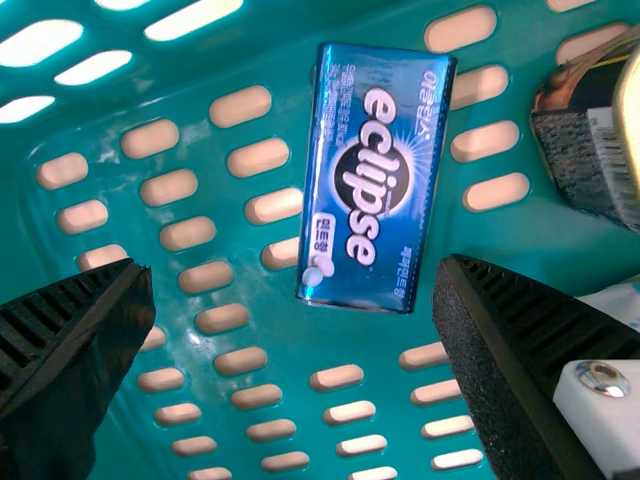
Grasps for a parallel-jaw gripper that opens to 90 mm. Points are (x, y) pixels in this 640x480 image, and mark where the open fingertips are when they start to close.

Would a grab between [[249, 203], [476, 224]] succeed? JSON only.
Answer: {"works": true}

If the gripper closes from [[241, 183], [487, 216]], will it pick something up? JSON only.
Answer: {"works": true}

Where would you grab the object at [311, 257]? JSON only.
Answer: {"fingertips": [[275, 171], [458, 190]]}

